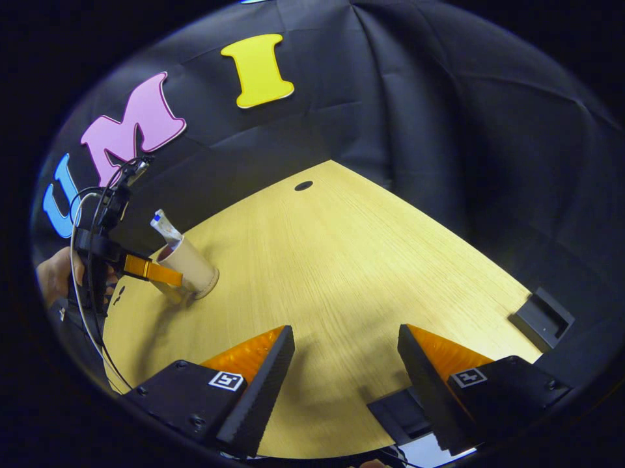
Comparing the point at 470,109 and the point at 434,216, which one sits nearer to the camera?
the point at 470,109

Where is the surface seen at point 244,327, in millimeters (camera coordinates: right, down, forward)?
(-102, 149, 261)

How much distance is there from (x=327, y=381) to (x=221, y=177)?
2.136 ft

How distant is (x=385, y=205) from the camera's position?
0.365 m

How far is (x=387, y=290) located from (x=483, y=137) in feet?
1.522

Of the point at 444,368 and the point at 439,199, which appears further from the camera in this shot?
the point at 439,199

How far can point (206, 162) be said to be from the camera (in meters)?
0.547

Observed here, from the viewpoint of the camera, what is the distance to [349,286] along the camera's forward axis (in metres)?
0.255

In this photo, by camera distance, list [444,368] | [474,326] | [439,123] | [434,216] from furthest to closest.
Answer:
[434,216]
[439,123]
[474,326]
[444,368]

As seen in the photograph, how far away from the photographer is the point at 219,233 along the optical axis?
0.540m

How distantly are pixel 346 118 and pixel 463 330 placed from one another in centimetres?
69.2

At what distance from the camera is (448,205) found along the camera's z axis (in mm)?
523

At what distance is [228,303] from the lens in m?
0.314

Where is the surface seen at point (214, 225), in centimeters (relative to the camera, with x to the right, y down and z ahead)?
(-30.6, -3.0, 60.1)

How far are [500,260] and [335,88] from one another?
2.503 feet

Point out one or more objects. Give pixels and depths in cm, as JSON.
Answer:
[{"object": "coaster", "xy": [209, 286], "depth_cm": 36.1}]

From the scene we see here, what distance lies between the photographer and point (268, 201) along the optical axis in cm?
58.1

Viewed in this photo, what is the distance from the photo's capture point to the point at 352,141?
0.639 meters
